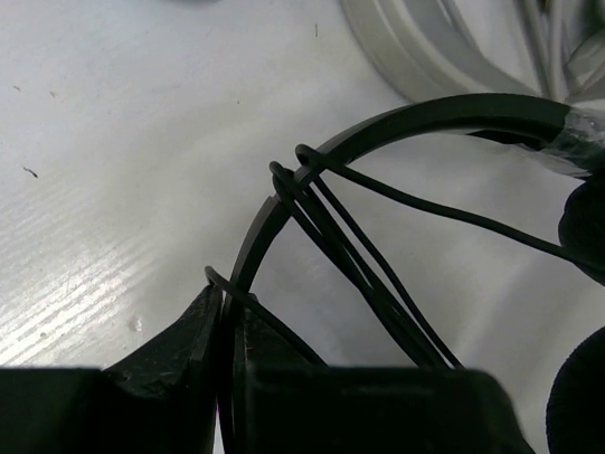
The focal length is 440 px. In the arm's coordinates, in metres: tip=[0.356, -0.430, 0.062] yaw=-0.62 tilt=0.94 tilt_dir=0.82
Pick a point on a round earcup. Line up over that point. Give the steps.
Round earcup: at (584, 405)
Where the gripper would land: (216, 293)
Offset right in the image ≈ 0.103 m
Offset up in the image ≈ -0.029 m
Image right, in the arm's axes = (cos(yaw), sin(yaw)) = (cos(-0.62), sin(-0.62)) = (0.814, -0.581)
Image up, in the arm's axes = (-sin(yaw), cos(yaw)) = (0.581, 0.814)
Move = offset right × image right + offset up × image up = 0.103 × (0.814, -0.581) + (-0.029) × (0.581, 0.814) = (0.067, -0.083) m
Target = tip + move = (0.356, -0.430) + (0.067, -0.083) = (0.423, -0.513) m
Length of the move = √(0.067² + (-0.083)²) = 0.107 m
Lined up before moving (within 0.02 m)? 0.107 ≥ 0.02, so no
